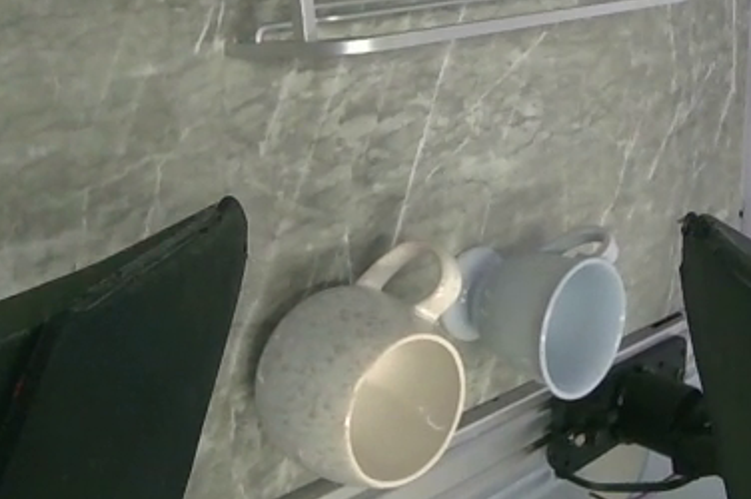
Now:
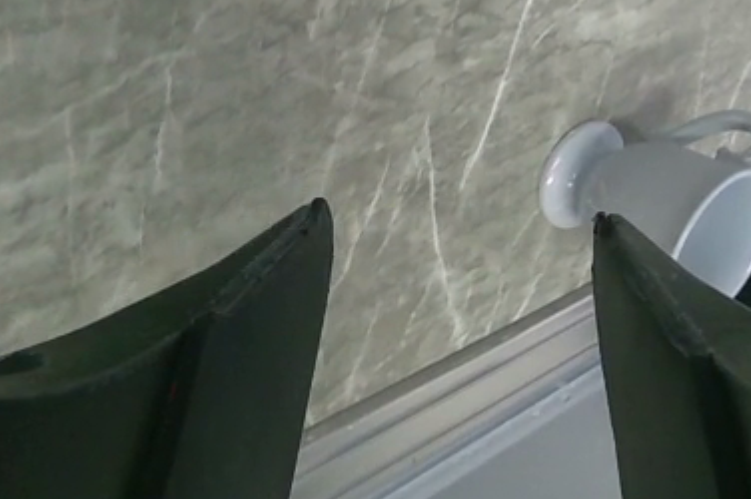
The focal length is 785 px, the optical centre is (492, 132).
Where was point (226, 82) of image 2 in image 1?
[199, 181]
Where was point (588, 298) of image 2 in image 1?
[489, 414]
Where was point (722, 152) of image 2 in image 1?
[578, 254]
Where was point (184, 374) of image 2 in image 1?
on the gripper
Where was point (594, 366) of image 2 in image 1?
[502, 489]
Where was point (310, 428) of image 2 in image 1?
out of view
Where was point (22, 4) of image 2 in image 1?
[68, 109]
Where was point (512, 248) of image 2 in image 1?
hidden
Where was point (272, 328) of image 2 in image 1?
on the gripper
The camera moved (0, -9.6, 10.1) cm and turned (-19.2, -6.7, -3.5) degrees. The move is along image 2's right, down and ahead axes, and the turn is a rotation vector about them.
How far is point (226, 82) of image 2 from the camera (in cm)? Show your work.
Same point in image 1: (199, 181)
Lens distortion: small
With the camera's turn undone = (199, 181) rotated by (19.2, 6.7, 3.5) degrees = (297, -100)
Shift in y = -100 - 82 = -182 px
Pixels from centre = -100 - 132 = -232 px
Depth = (focal length * move down - pixels from centre * move ahead) / shift = (785 * (-9.6) - (-232) * 10.1) / (-182) = (-7536 - (-2343.2)) / (-182) = -5192.8 / (-182) = 28.5 cm
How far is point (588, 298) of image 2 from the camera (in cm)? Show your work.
Same point in image 1: (489, 414)
Lens distortion: small
With the camera's turn undone = (489, 414) rotated by (19.2, 6.7, 3.5) degrees = (571, 142)
Shift in y = 142 - 298 = -156 px
Pixels from centre = 142 - 132 = 10 px
Depth = (focal length * move down - pixels from centre * move ahead) / shift = (785 * (-9.6) - 10 * 10.1) / (-156) = (-7536 - 101) / (-156) = -7637 / (-156) = 49.0 cm
